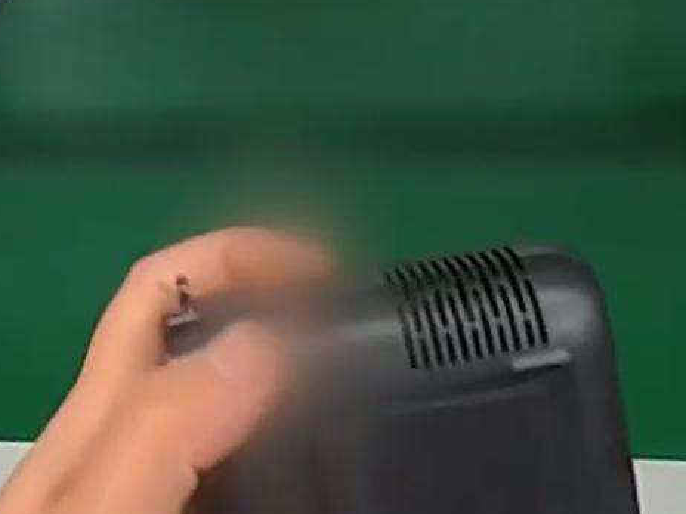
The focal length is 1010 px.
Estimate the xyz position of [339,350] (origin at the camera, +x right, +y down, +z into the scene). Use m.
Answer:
(-0.001, 0.017, 0.182)

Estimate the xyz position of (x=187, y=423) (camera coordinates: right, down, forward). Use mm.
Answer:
(-25, 27, 164)

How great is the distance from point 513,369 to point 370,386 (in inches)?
1.01

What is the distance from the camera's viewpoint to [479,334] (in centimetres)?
18.6

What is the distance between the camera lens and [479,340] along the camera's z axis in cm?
18.6

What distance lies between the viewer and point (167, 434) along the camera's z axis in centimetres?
16.3

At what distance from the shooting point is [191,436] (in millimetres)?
164

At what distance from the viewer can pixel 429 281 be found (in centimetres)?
18.9

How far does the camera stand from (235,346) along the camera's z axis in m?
0.175

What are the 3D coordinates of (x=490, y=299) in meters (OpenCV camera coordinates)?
(0.026, 0.007, 0.188)

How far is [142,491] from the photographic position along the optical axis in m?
0.161

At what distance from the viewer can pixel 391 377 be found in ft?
0.596

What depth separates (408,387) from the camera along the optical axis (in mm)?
182
